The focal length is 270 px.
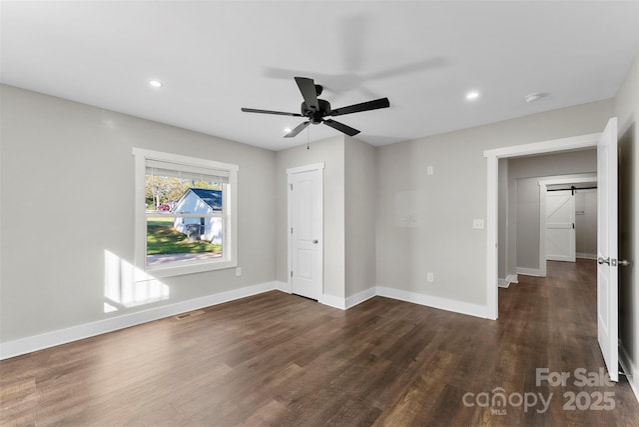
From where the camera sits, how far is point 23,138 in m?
2.61

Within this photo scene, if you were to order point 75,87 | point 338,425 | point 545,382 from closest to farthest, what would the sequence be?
point 338,425 < point 545,382 < point 75,87

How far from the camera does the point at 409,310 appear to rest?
12.6 ft

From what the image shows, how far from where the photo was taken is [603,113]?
9.22ft

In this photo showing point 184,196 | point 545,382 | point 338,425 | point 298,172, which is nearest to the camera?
point 338,425

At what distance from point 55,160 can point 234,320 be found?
2.65 metres

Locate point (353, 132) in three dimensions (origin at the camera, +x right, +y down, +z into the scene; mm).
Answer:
(353, -829, 2717)

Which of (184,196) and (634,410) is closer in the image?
(634,410)

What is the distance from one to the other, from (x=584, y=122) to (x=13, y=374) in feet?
19.7

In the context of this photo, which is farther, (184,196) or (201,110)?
(184,196)

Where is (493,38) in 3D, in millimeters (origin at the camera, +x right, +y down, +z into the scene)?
(1215, -1218, 1849)

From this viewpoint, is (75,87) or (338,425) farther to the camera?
(75,87)

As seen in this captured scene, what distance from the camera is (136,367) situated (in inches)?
93.7

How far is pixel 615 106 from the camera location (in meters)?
2.69

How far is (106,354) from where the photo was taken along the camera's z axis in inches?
102

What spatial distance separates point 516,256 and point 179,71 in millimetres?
7217

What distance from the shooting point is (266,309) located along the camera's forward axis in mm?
3889

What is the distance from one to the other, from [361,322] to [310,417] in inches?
68.3

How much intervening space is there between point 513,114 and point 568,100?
1.61 feet

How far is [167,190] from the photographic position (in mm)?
3707

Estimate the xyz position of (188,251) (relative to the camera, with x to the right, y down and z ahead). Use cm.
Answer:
(-200, 58, 403)

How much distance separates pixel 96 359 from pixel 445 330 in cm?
367

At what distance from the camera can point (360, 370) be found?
235cm
